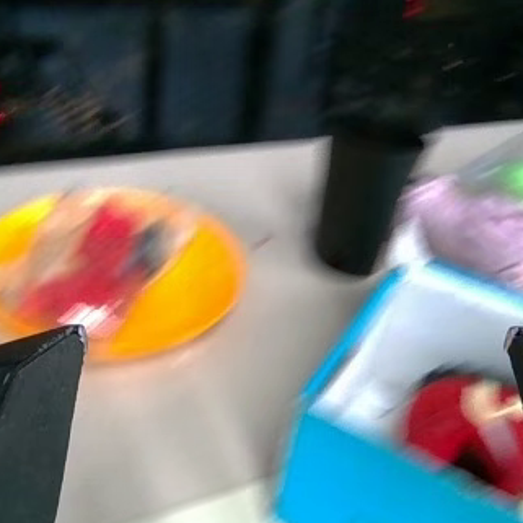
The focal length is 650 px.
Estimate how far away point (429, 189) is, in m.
0.495
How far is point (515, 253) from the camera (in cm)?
44.2
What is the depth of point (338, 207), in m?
0.436
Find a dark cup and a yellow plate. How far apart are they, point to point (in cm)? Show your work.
Dark cup: at (349, 243), depth: about 44.6 cm
Yellow plate: at (193, 292), depth: about 42.0 cm
Offset across the image: about 11.1 cm
Depth offset = 44.6 - 42.0 = 2.6 cm
Distance = sqrt(offset across the image^2 + depth offset^2) = sqrt(11.1^2 + 2.6^2) = 11.4 cm
